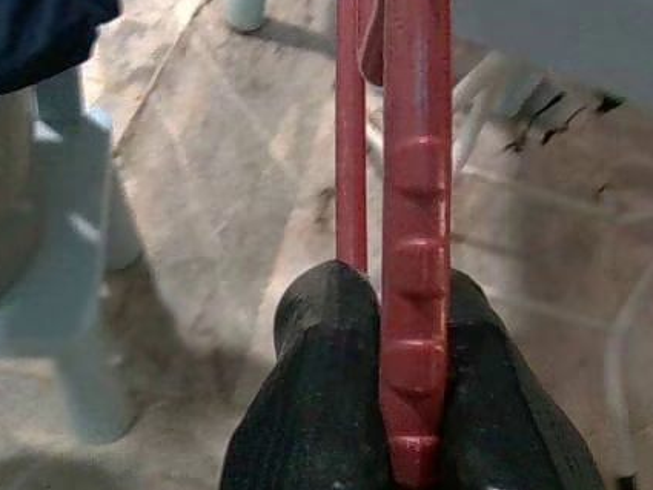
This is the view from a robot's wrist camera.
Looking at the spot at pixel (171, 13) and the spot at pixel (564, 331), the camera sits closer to the spot at pixel (564, 331).
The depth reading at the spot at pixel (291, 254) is 946 millimeters.
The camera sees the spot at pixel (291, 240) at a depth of 957 millimeters.
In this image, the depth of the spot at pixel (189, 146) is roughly 999 millimeters.
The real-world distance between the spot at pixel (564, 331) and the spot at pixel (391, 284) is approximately 1011 millimeters.
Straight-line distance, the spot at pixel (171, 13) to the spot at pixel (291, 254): 536 millimeters.
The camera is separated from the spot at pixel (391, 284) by 61 millimeters.
